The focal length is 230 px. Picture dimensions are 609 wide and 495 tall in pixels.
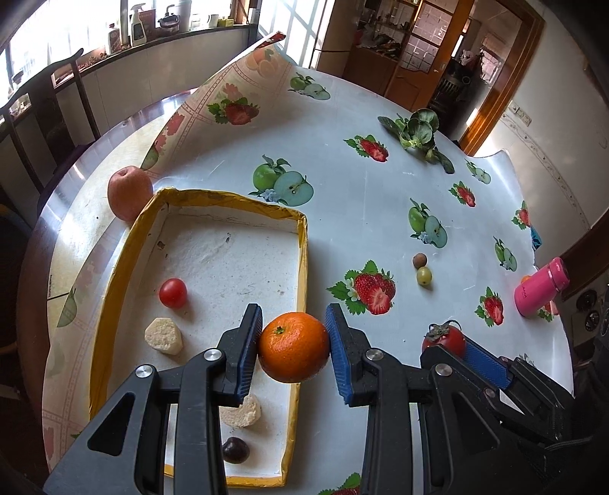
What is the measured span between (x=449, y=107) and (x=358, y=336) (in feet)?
11.012

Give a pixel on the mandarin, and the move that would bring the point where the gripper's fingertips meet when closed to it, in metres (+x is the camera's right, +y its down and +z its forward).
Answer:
(294, 352), offset (0.001, 0.009, -0.038)

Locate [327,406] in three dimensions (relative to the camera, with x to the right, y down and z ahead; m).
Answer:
(0.035, 0.160, 0.200)

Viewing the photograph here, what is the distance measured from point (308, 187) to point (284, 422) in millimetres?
305

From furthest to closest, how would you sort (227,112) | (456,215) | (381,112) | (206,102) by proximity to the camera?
1. (381,112)
2. (456,215)
3. (227,112)
4. (206,102)

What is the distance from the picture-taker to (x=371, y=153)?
385mm

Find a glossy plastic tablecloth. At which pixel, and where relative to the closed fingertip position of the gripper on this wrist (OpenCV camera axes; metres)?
[342,182], offset (0.079, -0.139, 0.220)

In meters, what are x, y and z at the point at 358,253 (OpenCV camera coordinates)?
(0.089, 0.004, 0.308)

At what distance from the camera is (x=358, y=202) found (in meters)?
0.345

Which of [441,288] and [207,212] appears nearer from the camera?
[207,212]

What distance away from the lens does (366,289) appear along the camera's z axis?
282 millimetres

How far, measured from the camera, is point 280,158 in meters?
0.348

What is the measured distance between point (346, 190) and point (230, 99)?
10.67 inches

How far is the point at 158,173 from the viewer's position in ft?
1.025

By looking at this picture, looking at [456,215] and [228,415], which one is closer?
[228,415]

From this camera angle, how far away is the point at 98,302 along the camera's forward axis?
0.208 m

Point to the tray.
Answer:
(236,262)

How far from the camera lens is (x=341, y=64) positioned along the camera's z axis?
138.4 cm

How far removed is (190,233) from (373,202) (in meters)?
0.270

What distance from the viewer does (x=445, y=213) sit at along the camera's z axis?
379mm
